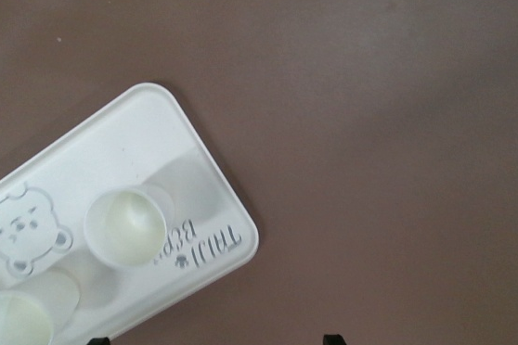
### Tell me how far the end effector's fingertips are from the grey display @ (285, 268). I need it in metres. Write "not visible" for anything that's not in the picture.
not visible

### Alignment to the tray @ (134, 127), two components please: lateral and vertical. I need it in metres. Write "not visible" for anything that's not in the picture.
The offset is 0.102 metres to the left and 0.124 metres up.

